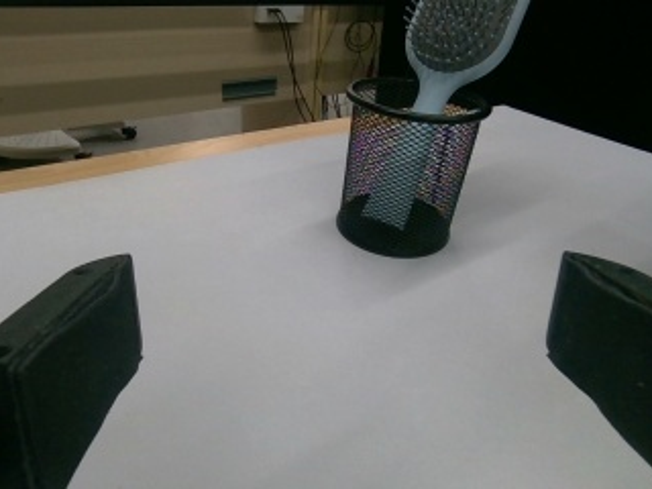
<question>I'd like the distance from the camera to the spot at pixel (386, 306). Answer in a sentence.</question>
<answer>The spot at pixel (386, 306) has a depth from the camera of 25.8 centimetres.</answer>
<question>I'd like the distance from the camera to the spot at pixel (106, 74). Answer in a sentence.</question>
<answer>The spot at pixel (106, 74) has a depth from the camera of 124.6 centimetres.</answer>
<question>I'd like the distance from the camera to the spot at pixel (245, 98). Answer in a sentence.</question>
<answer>The spot at pixel (245, 98) has a depth from the camera of 154.1 centimetres.</answer>
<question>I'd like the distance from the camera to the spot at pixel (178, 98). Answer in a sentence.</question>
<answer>The spot at pixel (178, 98) has a depth from the camera of 140.8 centimetres.</answer>
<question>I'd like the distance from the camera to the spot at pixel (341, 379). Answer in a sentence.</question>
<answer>The spot at pixel (341, 379) has a depth from the camera of 20.9 centimetres.</answer>
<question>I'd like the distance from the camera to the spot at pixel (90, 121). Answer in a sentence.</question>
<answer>The spot at pixel (90, 121) has a depth from the camera of 128.8 centimetres.</answer>
